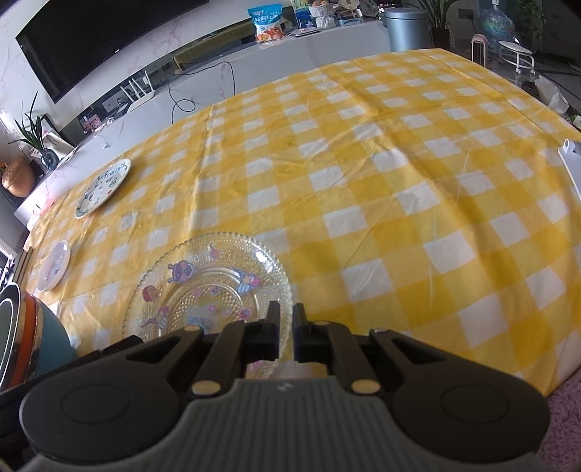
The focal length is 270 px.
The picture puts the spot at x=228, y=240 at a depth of 19.4 cm.
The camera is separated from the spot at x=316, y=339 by 9.1 cm.
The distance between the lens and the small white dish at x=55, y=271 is 32.0 cm.
